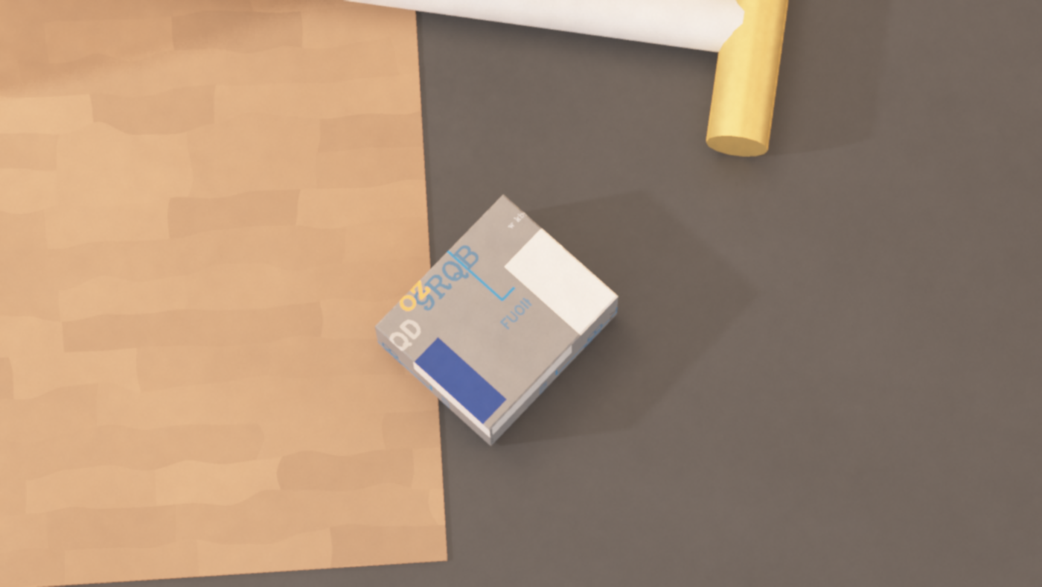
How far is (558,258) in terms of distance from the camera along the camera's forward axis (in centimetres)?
144.2

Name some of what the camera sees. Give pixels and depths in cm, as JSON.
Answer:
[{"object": "box", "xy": [496, 319], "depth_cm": 143.5}]

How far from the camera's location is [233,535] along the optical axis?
1442mm

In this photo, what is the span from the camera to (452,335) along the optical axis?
143.3 centimetres

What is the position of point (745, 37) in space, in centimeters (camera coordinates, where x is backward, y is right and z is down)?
(-147.2, 9.8, -11.1)

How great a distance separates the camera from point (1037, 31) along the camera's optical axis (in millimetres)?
1500

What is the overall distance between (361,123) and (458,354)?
0.125 metres

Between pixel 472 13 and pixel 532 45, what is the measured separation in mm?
32

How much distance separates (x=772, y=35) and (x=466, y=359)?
19.9 centimetres

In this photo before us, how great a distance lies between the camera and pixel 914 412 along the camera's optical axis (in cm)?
145.4

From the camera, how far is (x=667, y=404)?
57.35 inches

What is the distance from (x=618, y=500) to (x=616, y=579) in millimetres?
34

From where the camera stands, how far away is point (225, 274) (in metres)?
1.473

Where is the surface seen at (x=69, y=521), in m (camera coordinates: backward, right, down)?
(-1.444, -0.193, 0.097)

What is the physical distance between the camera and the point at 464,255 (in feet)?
4.733
